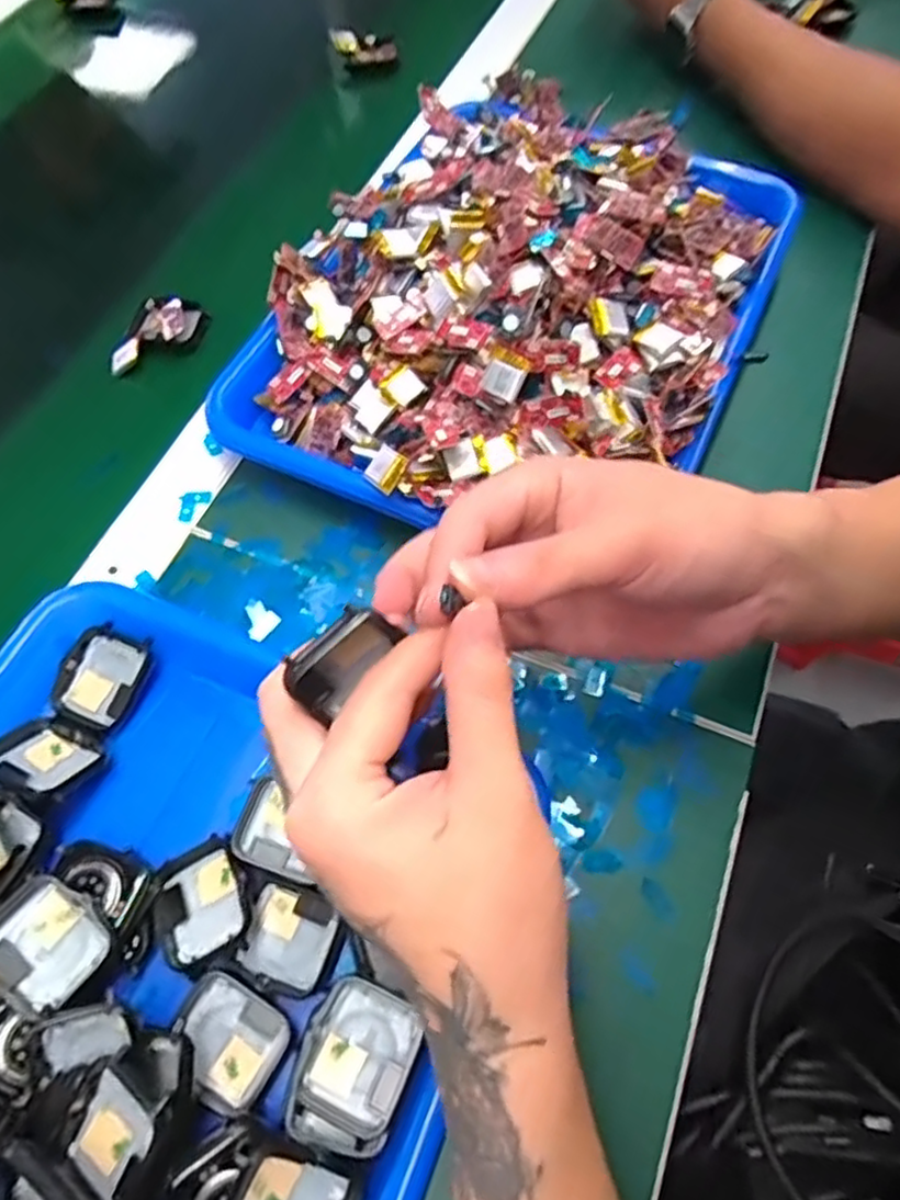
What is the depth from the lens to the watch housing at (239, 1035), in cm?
27.4
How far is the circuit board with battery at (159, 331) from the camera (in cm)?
45.3
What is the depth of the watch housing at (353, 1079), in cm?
26.4
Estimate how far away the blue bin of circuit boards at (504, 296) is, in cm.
41.9
